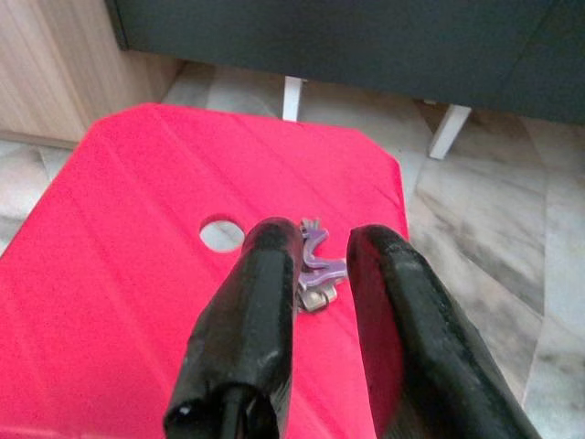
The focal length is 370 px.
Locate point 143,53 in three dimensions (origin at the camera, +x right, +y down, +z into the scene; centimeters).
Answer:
(-34.5, -37.6, 85.9)

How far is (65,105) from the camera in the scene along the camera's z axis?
27.17 inches

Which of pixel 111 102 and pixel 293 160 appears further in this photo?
pixel 111 102

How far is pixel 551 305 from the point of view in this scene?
2.429 ft

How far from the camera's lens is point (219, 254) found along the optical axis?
0.770 ft

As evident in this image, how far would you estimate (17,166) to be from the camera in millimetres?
833

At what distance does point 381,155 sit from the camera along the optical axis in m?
0.305

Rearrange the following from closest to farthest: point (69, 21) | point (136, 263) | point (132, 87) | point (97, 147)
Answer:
point (136, 263) → point (97, 147) → point (69, 21) → point (132, 87)

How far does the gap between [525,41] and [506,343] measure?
549mm

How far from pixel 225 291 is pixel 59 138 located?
34.04 inches

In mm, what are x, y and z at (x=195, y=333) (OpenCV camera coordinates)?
(-16, 20, 61)

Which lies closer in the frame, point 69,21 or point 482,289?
point 69,21

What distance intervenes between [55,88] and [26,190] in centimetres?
26.9

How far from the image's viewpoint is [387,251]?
0.076 m

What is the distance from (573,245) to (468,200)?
249 mm

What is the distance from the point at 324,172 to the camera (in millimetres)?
286

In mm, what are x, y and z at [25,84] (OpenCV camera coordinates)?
(-479, -233, 663)

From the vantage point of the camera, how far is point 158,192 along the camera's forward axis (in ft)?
0.861

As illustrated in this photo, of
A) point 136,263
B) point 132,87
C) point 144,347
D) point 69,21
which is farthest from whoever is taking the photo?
point 132,87

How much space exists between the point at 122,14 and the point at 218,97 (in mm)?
374

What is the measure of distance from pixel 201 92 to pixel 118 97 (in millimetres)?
307

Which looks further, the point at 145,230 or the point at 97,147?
the point at 97,147

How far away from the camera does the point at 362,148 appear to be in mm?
306
